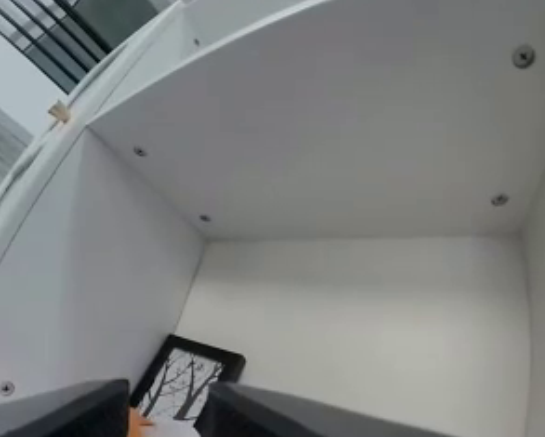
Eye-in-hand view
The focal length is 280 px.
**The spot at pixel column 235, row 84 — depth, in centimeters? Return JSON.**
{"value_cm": 18.1}

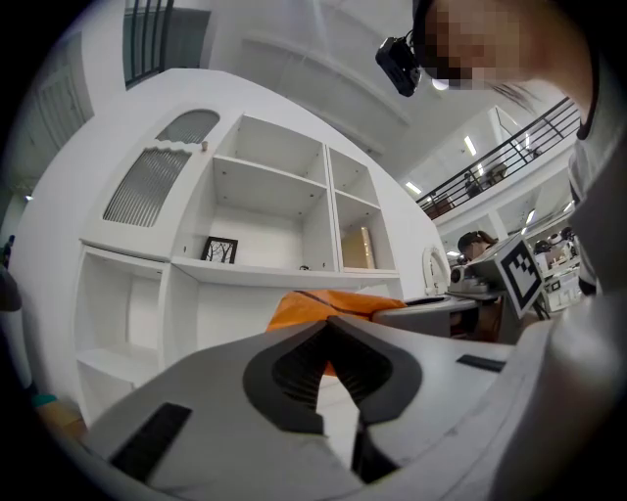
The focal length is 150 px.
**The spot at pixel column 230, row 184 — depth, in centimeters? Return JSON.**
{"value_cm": 42.3}

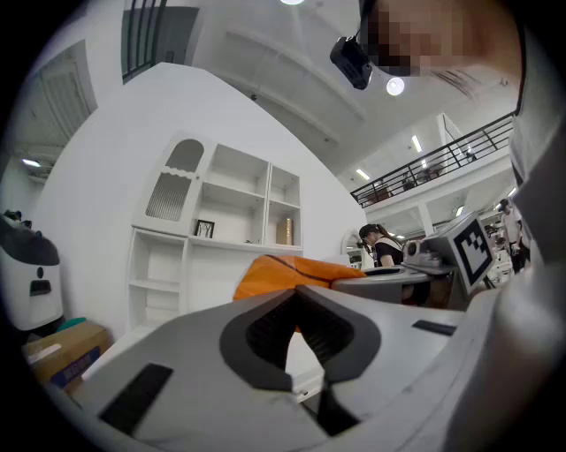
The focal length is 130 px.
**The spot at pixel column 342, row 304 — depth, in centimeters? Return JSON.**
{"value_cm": 6.9}

